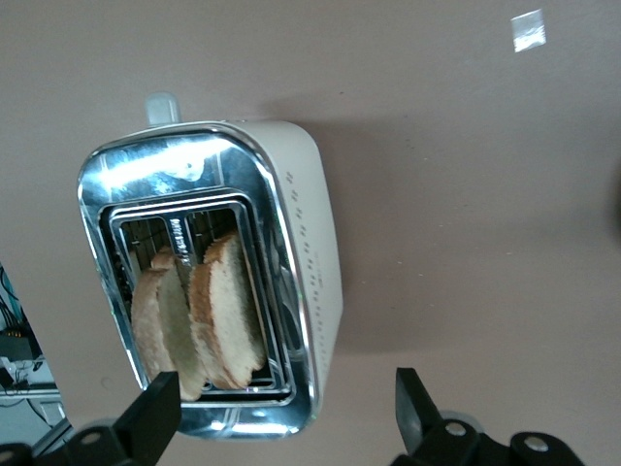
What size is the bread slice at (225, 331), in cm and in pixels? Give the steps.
Real size ≈ 9.3 cm
Endpoints: (207, 250), (239, 388)
Size in the image = √((239 − 207)² + (388 − 250)²) = 142 px
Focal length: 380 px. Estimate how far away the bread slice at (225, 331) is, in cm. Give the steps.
Distance = focal length × real size / size in the image = 380 × 9.3 / 142 = 24.9 cm
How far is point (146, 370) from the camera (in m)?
0.24
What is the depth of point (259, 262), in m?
0.25
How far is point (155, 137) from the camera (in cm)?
23.8
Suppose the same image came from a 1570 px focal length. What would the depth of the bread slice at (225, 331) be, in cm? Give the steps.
Distance = focal length × real size / size in the image = 1570 × 9.3 / 142 = 102.8 cm
